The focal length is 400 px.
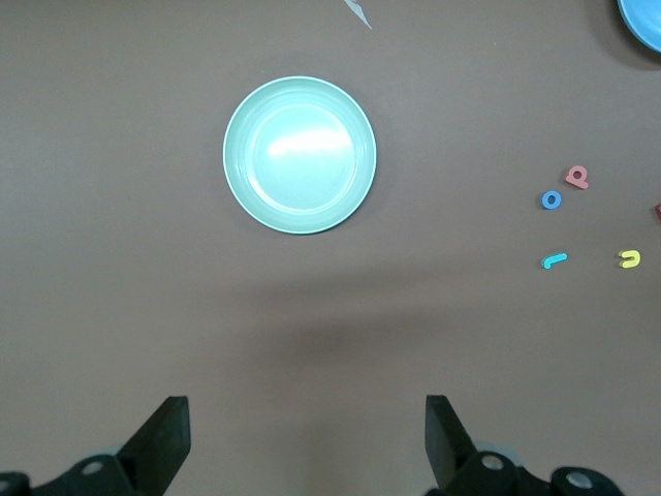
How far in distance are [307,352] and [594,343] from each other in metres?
0.413

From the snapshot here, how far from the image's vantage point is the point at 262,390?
58.9 centimetres

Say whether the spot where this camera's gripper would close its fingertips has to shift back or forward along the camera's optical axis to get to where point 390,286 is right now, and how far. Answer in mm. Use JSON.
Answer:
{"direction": "forward", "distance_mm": 398}

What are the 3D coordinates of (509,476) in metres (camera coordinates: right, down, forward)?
(0.044, 0.056, 0.098)

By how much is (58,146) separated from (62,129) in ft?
0.076

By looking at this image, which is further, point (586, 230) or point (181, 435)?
point (586, 230)

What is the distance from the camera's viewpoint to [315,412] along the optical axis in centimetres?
59.4

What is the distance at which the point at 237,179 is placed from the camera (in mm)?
525

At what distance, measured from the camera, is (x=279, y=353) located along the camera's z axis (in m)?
0.580

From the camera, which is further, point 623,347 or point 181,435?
point 623,347

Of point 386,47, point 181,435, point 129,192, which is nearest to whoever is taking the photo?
point 181,435

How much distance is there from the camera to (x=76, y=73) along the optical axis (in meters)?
0.525

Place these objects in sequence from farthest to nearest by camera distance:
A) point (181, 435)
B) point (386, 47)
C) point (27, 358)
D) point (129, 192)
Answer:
1. point (27, 358)
2. point (129, 192)
3. point (386, 47)
4. point (181, 435)

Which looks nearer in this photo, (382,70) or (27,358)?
(382,70)

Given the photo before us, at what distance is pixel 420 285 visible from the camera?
561 mm

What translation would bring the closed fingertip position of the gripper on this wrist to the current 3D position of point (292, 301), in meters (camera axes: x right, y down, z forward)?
(-0.048, 0.007, 0.403)

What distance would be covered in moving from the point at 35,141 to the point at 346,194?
16.89 inches

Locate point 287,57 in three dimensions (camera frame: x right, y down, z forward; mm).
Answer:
(-60, -254, 518)

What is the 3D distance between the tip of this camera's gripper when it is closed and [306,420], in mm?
472

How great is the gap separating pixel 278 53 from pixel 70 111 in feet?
0.951

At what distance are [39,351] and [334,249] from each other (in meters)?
0.462

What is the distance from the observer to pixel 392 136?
0.531 metres

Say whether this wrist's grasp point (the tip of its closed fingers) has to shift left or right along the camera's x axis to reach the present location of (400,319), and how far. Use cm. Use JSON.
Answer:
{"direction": "right", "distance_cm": 10.5}

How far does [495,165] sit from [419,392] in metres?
0.337

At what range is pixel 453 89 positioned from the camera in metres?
0.520

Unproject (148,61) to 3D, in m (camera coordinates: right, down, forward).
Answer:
(-0.243, -0.251, 0.521)

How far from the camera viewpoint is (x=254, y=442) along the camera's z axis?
60.3cm
